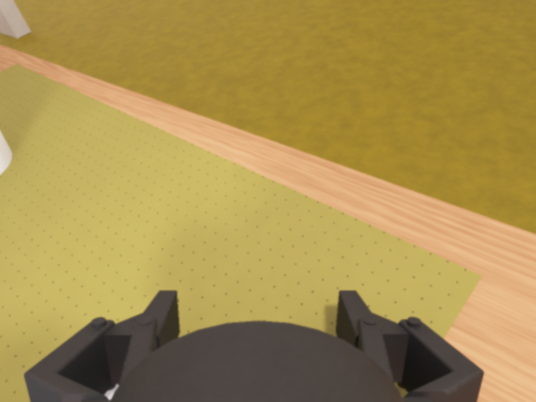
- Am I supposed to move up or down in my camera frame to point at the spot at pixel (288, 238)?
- Up.
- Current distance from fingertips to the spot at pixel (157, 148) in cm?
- 16.6 cm.
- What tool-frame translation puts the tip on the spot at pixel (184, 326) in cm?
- Left: 3.4 cm; down: 1.6 cm; forward: 1.4 cm.
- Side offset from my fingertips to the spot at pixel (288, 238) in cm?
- Right: 1.6 cm.
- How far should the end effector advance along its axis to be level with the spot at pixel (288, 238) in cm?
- 5.2 cm.
